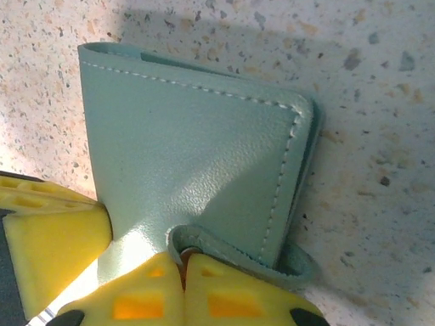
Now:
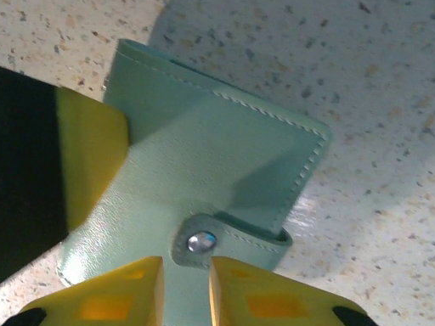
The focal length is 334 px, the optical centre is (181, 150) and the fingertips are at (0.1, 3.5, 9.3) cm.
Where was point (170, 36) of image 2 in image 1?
[170, 19]
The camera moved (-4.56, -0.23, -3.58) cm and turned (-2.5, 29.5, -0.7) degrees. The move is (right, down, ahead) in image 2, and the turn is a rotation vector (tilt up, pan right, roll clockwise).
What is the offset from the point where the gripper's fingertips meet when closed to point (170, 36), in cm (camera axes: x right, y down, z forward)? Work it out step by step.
Same point in image 1: (170, 19)
Lens distortion: small
Without the rotation = (170, 19) rotated by (2.5, -29.5, 0.7) degrees = (-23, -24)
Parallax in x = -23 - 170 = -193 px
Pixels from centre = -23 - 181 = -204 px
Depth = (focal length * move right - pixels from centre * move ahead) / parallax = (334 * (-4.56) - (-204) * (-3.58)) / (-193) = (-1523.04 - 730.32) / (-193) = -2253.36 / (-193) = 11.7 cm
Right of the camera = (x - centre x) * depth / focal length = (170 - 181) * 11.7 / 334 = -0.4 cm
Down from the camera = (y - centre y) * depth / focal length = (36 - 150) * 11.7 / 334 = -4.0 cm
Offset = (right, down, depth) - fingertips = (-0.4, -4.0, 11.7) - (0.1, 3.5, 9.3) = (-0.5, -7.5, 2.4) cm
Between the fingers? no
